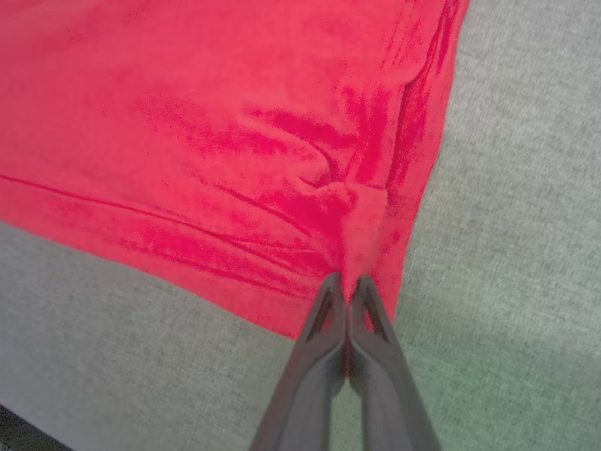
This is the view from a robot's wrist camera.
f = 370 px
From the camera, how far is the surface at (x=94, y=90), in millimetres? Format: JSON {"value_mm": 166}
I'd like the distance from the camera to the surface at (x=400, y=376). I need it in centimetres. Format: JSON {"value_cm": 6.4}
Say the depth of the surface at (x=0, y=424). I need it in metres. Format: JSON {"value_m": 0.423}
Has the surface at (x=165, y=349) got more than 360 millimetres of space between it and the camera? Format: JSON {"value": false}
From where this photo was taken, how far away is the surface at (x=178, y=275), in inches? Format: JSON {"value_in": 6.0}
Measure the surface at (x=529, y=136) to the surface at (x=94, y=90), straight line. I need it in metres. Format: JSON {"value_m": 0.176}
